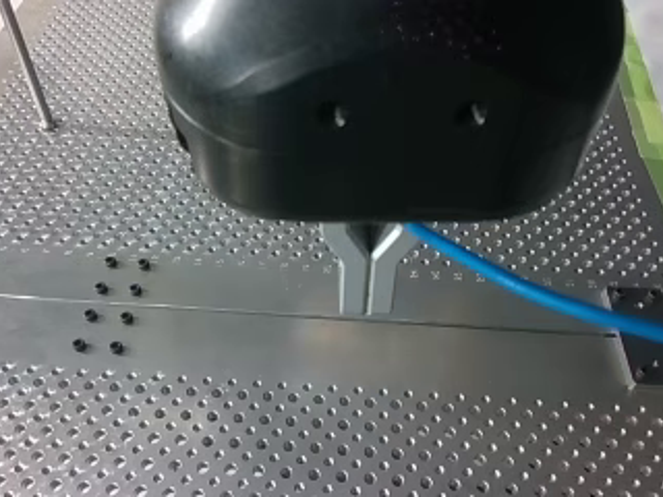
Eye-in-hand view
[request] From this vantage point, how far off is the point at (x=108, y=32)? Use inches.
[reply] 33.1in
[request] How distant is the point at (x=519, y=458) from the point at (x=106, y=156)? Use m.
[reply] 0.502m
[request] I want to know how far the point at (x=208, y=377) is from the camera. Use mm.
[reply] 497mm
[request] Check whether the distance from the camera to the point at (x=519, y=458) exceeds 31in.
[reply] nope
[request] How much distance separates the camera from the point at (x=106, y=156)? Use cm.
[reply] 67.3cm
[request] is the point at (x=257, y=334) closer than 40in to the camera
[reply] yep
